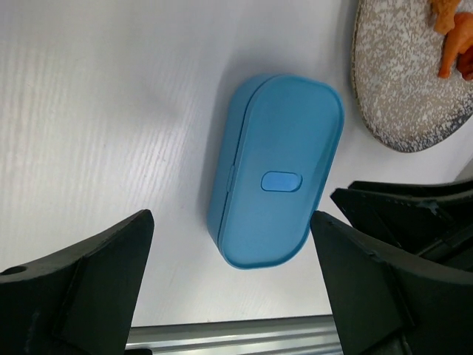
[request] Operator question: is the lid at pixel (293, 122) to the gripper's left in this view? Answer in JSON.
[reply] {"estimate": false}
[request] What's the approach distance from the fingertips to the lid at pixel (293, 122), in m? Answer in JSON.
[reply] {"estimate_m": 0.12}
